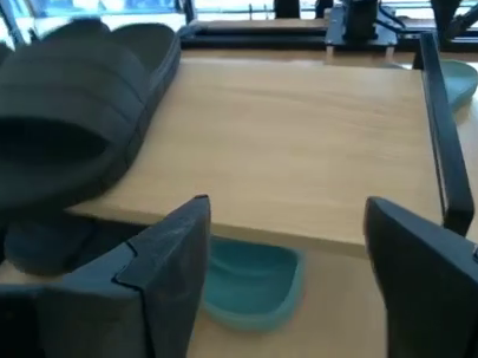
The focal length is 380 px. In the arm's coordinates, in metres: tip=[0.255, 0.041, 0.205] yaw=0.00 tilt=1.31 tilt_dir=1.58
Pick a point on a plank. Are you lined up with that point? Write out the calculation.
Plank: at (287, 140)
Spot straight below the gripper: (291, 348)
Offset right in the image ≈ 0.008 m
Offset up in the image ≈ 0.140 m
Image right, in the arm's axes = (cos(yaw), sin(yaw)) = (cos(0.00), sin(0.00)) = (1.000, 0.000)
Image up, in the arm's axes = (-sin(yaw), cos(yaw)) = (0.000, 1.000)
Move = offset right · image right + offset up · image up = 0.008 · (1.000, 0.000) + 0.140 · (0.000, 1.000) = (0.008, 0.140) m
New position = tip + move = (0.255, 0.041) + (0.008, 0.140) = (0.263, 0.181) m
Length of the move = √(0.008² + 0.140²) = 0.140 m
Lined up (within 0.02 m)? 0.140 ≥ 0.02, so no
